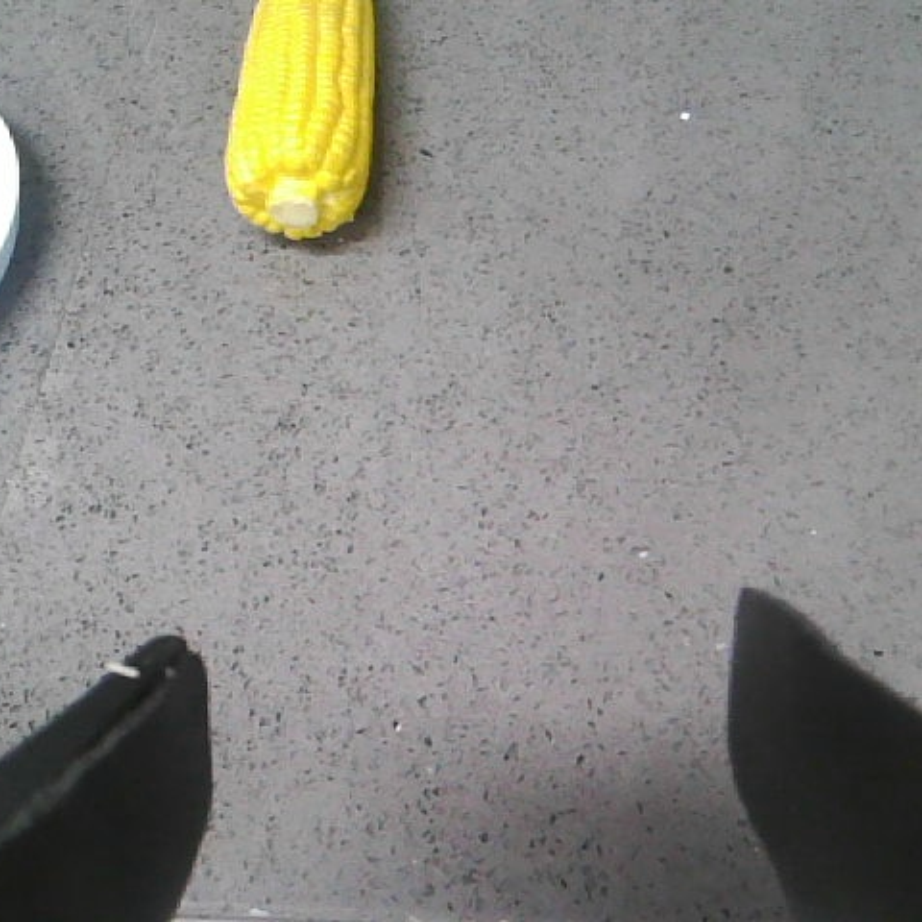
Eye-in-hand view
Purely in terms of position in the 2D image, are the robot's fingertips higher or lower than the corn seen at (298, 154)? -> lower
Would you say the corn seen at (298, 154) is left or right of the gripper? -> left
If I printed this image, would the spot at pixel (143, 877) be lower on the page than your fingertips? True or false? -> true
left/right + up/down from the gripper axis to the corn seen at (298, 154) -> 2.3in to the left and 1.9in up
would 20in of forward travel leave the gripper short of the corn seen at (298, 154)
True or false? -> false
